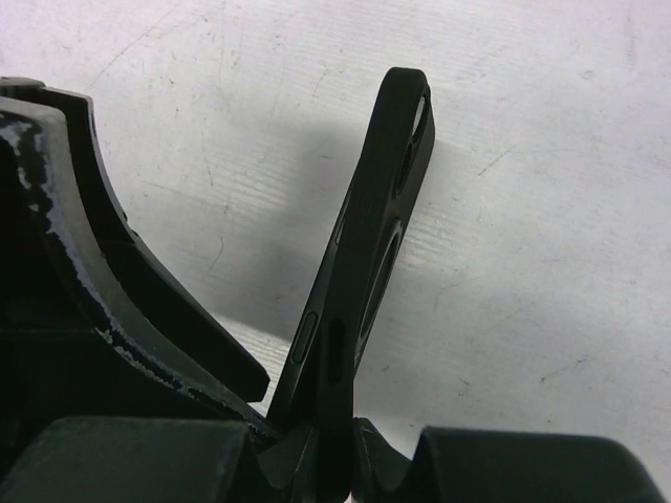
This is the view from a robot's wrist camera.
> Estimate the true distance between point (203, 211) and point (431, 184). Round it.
Best guess: 11cm.
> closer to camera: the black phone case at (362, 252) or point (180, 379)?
Closer: point (180, 379)
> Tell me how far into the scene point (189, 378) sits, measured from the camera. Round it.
Its depth is about 9cm.
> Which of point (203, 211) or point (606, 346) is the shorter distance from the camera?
Point (606, 346) is closest.
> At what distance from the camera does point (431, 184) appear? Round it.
I'd estimate 19cm.
